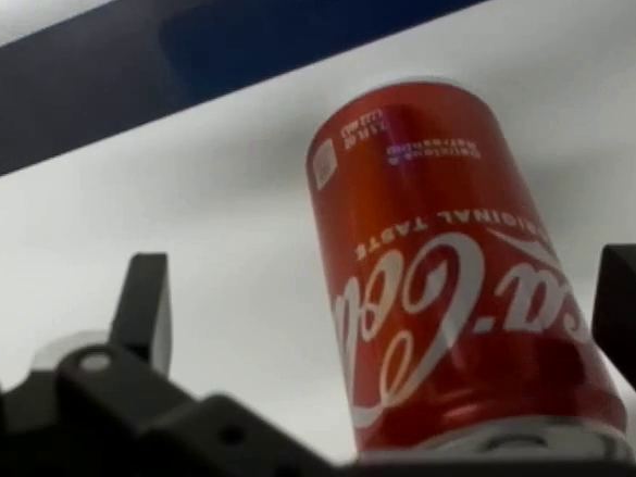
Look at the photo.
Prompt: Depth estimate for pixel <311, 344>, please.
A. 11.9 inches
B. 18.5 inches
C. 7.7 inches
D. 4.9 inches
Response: A

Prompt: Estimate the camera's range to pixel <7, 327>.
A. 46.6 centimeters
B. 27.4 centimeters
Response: B

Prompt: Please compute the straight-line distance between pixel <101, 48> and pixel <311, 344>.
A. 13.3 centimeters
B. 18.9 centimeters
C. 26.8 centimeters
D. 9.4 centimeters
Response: A

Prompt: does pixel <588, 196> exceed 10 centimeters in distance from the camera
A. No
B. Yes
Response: B

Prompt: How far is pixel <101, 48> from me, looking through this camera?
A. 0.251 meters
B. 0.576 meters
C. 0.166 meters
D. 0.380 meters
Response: A

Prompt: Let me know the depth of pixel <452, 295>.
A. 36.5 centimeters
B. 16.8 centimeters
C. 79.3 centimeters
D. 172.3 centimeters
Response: B

